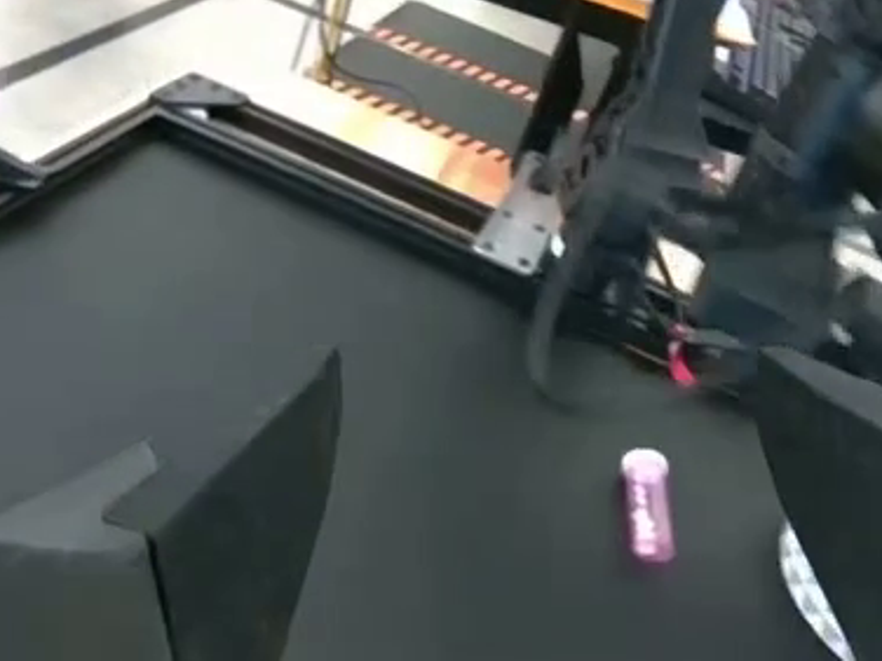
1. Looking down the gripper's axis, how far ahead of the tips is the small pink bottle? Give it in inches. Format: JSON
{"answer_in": 12.2}
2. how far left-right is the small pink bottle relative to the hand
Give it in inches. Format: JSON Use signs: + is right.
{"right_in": 3.6}
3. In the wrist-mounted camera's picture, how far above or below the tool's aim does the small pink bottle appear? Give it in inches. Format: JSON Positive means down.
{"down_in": 9.4}
